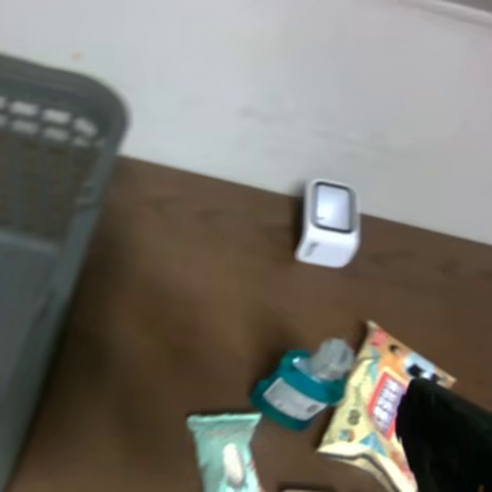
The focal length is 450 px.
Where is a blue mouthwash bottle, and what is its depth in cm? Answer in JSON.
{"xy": [305, 387], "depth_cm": 47.2}
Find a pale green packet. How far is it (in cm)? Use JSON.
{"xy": [223, 432], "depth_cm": 50.5}
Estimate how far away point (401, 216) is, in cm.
81.0
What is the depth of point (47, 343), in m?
0.296
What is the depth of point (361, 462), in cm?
52.4
